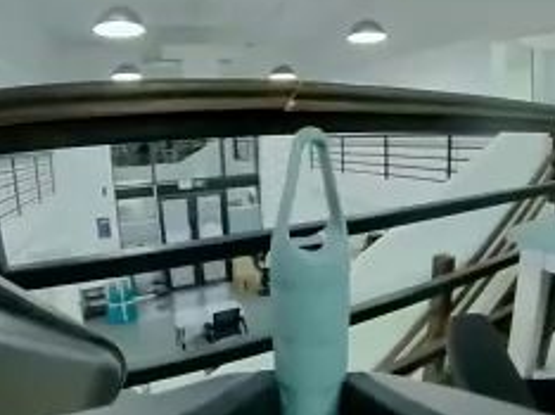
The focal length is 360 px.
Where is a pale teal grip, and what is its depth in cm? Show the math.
Position in the image: (311, 285)
Opposite edges: (273, 324), (347, 324)
Apparent size = 347 - 273 = 74 px
Real size ~ 2.2 cm
Distance = focal length * real size / apparent size = 360 * 2.2 / 74 = 10.7 cm
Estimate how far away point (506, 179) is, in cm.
320.1
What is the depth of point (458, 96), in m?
0.67
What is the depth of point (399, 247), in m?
2.88
